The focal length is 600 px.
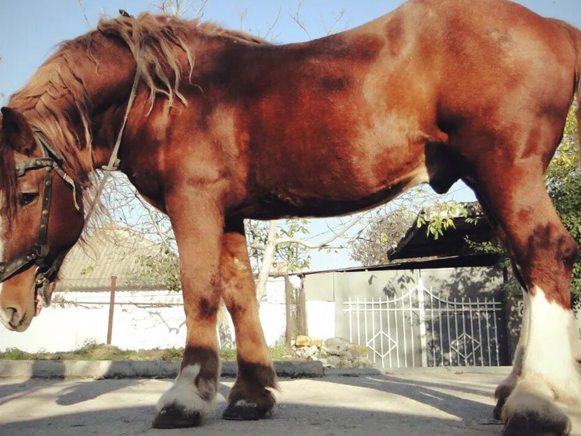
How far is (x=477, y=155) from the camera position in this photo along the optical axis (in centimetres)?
297

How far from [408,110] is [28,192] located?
86.4 inches

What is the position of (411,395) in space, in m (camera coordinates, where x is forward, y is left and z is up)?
(4.51, -0.91, -1.34)

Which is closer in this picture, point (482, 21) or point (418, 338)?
point (482, 21)

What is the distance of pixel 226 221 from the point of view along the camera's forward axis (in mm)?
3806

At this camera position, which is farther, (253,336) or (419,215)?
(419,215)

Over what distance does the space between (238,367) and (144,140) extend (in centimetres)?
151

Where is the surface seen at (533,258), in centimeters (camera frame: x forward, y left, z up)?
(278, -113, -19)

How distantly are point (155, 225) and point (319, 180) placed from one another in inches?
430

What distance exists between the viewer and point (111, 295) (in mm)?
14900

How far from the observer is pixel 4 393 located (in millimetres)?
5532

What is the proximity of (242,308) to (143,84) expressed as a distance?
5.02ft

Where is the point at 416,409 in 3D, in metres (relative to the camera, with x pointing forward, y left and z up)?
(3.75, -0.79, -1.20)

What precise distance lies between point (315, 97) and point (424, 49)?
2.08 feet

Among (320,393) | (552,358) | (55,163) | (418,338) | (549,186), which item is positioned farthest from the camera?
(418,338)

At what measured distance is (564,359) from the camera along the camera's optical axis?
2.69 meters

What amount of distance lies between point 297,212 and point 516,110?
1.37 meters

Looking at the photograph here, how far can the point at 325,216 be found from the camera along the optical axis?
3.62 m

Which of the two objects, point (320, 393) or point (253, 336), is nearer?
point (253, 336)

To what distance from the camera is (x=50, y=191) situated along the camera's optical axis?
139 inches

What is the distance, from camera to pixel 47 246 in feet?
11.4

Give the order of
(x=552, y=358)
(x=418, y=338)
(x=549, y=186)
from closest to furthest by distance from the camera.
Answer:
1. (x=552, y=358)
2. (x=549, y=186)
3. (x=418, y=338)

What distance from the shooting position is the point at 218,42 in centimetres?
384
